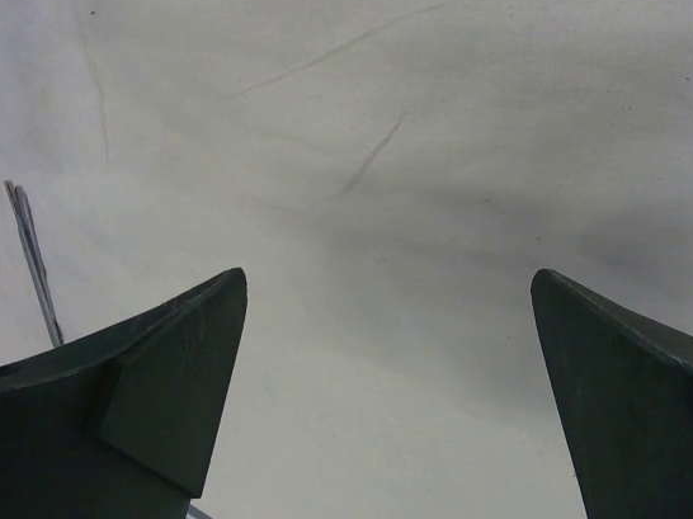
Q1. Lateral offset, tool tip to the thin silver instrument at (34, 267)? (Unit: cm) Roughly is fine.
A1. Left: 24 cm.

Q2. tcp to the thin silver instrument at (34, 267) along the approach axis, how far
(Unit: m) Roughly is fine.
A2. ~0.11 m.

